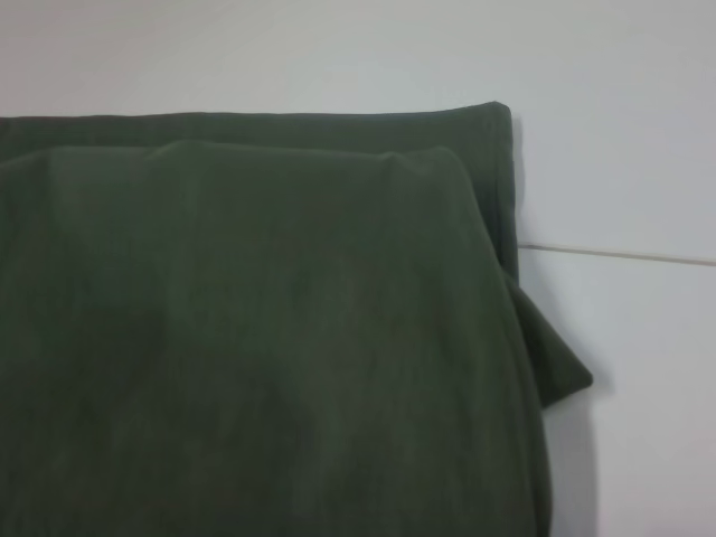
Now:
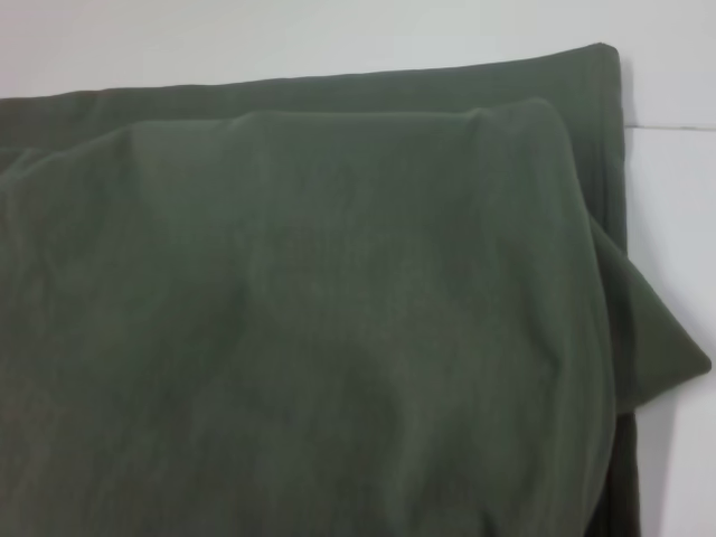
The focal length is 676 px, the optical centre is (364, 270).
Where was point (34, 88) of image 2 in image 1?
out of view
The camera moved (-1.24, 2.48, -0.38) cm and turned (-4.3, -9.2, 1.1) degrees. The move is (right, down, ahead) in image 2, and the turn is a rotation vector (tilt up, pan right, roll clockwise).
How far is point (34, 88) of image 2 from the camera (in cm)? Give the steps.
Match in image 1: out of view, so can't triangulate
Estimated depth ≈ 40.6 cm
